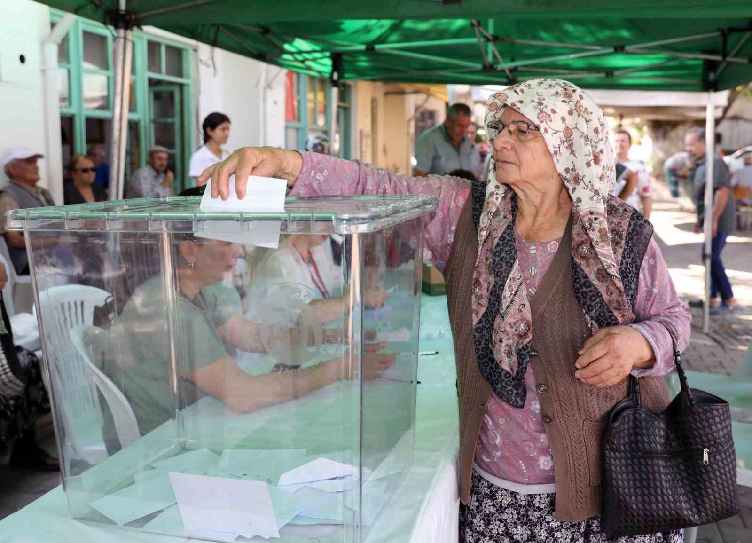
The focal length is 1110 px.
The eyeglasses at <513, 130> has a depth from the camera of 2.28 m.
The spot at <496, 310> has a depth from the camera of 2.26 m.
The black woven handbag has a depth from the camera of 2.21 m.
